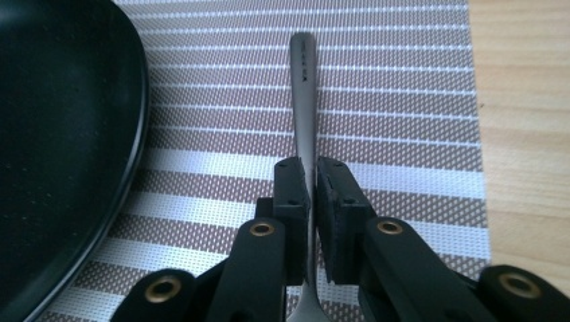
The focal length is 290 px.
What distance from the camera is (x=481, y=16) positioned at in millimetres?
142

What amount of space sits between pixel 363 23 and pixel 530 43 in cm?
7.6

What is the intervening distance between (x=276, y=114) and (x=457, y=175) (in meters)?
0.083

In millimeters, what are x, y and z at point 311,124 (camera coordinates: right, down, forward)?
(10, -14, 113)

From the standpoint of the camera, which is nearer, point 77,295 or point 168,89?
point 77,295

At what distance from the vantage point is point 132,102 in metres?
0.130

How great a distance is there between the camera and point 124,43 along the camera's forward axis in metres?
0.141

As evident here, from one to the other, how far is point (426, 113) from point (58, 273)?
0.528ft

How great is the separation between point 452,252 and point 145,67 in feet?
0.486

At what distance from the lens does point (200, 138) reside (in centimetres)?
14.4

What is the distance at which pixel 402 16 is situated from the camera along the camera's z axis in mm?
149

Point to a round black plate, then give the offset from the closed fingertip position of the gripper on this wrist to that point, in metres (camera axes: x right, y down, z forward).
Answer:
(61, 146), offset (-0.121, -0.014, 0.033)

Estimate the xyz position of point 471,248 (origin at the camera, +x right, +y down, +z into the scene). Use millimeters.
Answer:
(70, 33, 109)

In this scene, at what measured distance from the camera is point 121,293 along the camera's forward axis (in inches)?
4.89

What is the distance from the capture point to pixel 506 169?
116 millimetres

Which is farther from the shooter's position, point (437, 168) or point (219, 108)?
point (219, 108)

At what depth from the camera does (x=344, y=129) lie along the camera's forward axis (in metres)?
0.133
